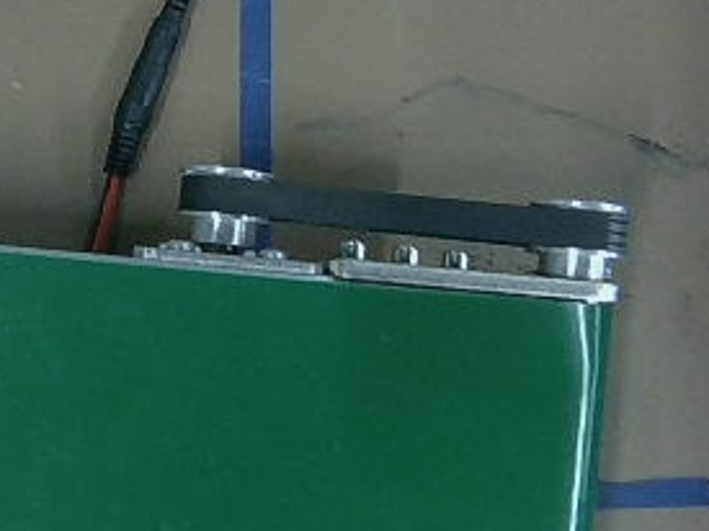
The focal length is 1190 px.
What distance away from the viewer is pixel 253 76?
0.377 meters

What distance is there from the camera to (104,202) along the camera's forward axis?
0.362 metres

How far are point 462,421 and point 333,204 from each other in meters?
0.068

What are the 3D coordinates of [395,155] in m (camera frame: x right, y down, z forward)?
(0.013, -0.035, 0.387)

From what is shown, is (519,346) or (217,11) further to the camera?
(217,11)

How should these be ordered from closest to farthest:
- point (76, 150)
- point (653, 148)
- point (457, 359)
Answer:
point (457, 359), point (76, 150), point (653, 148)

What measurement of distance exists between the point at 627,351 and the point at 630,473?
0.041 metres

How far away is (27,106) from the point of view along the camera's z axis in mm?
362

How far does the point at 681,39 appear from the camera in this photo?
0.407 meters

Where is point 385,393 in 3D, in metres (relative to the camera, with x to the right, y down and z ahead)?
(0.008, 0.034, 0.314)

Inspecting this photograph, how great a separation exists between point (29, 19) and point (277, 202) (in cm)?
10.3

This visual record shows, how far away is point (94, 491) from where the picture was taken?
299 millimetres

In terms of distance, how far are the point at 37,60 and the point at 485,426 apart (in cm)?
17.5

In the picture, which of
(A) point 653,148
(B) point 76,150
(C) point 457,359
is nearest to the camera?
(C) point 457,359

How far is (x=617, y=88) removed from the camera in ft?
1.321

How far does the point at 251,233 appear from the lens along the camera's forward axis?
0.337m

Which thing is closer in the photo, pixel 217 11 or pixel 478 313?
pixel 478 313

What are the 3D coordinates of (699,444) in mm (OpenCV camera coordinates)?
(117, 61, 410)

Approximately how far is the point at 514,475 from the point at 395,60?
142 millimetres

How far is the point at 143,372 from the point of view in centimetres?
30.1

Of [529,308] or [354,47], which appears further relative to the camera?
[354,47]

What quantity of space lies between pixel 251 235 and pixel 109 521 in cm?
8.9

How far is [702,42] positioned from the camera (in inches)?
16.10
